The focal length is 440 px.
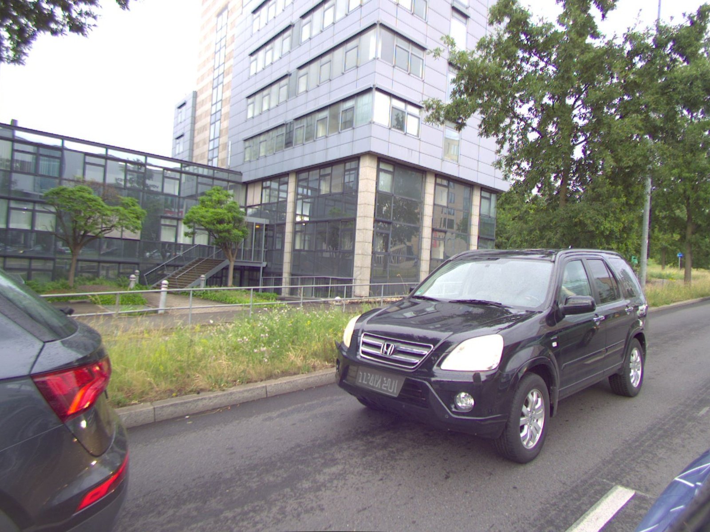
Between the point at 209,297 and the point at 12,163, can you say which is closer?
the point at 209,297

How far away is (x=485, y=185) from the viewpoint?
103ft

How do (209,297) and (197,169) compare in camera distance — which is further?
(197,169)

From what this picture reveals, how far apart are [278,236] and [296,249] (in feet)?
12.0

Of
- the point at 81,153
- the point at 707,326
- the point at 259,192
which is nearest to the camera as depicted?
the point at 707,326

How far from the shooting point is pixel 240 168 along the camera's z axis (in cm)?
3524

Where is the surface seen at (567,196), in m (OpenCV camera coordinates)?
(6.54, -2.08, 13.91)

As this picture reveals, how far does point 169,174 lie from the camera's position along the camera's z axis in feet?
110

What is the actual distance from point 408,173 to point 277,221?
10416 millimetres

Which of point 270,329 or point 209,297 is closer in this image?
point 270,329

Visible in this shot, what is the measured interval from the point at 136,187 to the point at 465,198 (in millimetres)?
25868

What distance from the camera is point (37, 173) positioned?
3087 centimetres

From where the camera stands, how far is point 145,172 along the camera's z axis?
30.2 meters

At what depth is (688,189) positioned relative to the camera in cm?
2215

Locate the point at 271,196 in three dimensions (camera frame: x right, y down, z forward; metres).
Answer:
(-6.53, -5.21, 33.83)

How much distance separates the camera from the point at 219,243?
26.9 m

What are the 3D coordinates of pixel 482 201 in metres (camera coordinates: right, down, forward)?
(8.89, -4.39, 31.25)

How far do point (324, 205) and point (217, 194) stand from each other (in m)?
6.46

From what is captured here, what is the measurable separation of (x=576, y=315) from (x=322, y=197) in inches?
954

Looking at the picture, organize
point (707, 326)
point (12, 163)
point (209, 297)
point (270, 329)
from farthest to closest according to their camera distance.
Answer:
point (12, 163) → point (209, 297) → point (707, 326) → point (270, 329)

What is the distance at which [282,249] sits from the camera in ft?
101

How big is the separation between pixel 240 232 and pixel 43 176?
42.9 feet

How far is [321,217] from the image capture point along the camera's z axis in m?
27.3
